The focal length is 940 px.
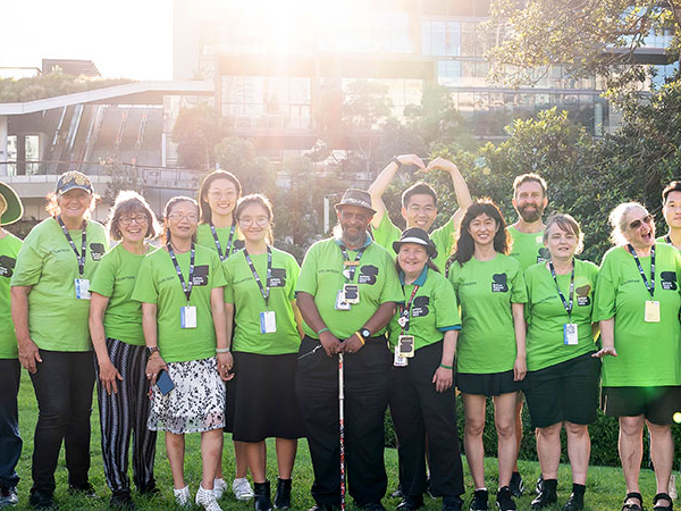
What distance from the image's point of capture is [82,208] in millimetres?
6454

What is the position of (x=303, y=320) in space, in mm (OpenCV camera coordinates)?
(-220, 411, 6017)

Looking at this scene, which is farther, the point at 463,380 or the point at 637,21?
the point at 637,21

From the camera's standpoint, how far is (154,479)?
22.2 ft

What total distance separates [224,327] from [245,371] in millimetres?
318

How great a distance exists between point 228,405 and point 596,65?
26.7 feet

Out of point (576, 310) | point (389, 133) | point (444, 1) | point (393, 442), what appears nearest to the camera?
point (576, 310)

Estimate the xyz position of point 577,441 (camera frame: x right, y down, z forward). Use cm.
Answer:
(152, 120, 591)

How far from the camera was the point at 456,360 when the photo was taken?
5.98 meters

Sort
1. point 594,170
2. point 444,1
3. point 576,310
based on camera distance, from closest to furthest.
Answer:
point 576,310
point 594,170
point 444,1

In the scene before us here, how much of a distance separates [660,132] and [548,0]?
213cm

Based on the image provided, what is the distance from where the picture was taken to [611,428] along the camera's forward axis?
9212mm

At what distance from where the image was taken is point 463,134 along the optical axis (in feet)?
130

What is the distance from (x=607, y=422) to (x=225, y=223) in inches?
187

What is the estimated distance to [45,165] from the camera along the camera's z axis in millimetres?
43946

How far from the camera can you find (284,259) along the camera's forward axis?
247 inches

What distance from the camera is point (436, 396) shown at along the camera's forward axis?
5.85m

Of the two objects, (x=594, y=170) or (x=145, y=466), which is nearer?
(x=145, y=466)

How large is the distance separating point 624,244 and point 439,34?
49.0 metres

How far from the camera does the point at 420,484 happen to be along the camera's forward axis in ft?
19.5

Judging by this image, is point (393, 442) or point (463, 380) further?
point (393, 442)

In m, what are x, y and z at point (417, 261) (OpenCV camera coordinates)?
(0.48, 0.04, 5.80)

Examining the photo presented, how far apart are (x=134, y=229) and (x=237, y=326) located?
89cm
